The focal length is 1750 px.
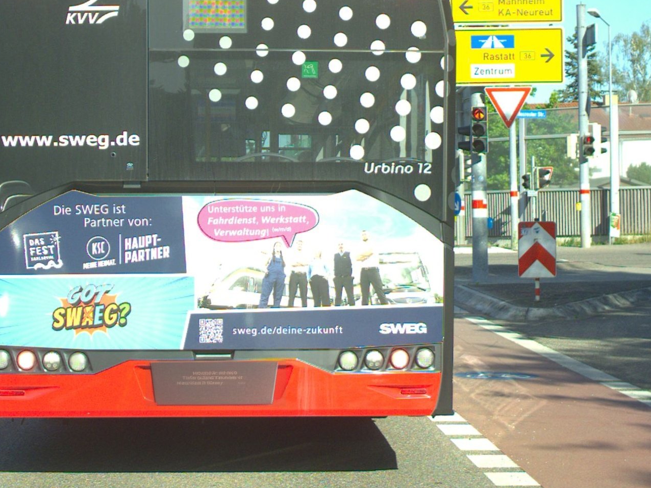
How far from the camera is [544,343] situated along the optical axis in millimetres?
19198

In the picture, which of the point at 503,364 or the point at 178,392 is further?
the point at 503,364

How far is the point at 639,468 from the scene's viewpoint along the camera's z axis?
10288 mm

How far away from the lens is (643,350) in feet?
60.6

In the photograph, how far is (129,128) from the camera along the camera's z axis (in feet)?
29.6

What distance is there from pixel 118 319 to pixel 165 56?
54.1 inches

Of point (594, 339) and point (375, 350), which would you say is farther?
point (594, 339)

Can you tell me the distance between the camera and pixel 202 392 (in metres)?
9.18

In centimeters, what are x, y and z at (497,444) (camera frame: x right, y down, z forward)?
(110, 128, 1124)

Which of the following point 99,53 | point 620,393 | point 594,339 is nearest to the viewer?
point 99,53

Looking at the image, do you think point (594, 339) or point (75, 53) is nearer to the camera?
point (75, 53)

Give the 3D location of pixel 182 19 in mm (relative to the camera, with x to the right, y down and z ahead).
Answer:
(-743, -1160, 9036)

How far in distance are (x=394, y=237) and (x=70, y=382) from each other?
185cm

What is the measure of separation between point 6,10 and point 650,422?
5754mm

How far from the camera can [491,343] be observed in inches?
756

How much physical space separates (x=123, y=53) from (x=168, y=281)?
46.9 inches

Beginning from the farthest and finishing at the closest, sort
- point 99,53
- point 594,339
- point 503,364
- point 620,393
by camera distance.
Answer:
point 594,339 → point 503,364 → point 620,393 → point 99,53

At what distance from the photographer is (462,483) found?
976 cm

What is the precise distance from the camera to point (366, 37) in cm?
911

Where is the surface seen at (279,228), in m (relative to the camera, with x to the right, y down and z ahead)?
(-0.24, -0.08, 9.03)

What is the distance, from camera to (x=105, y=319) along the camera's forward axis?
9.02 metres

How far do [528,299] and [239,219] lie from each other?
51.1ft

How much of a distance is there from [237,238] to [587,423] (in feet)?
12.8
